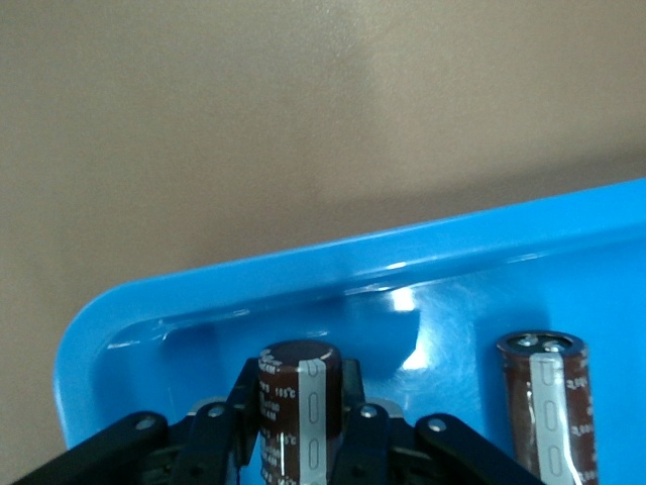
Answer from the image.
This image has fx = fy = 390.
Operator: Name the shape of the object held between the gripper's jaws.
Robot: Cylindrical
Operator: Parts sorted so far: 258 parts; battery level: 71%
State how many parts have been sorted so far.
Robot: So far, 258 parts have been sorted.
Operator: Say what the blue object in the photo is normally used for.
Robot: Holding or carrying items
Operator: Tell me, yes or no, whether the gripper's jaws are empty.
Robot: No
Operator: Quick check: how far is the brown cylindrical capacitor at pixel x=298, y=399 from point x=232, y=149? Tell me briefly.
Robot: About 9.6 cm, straight-line.
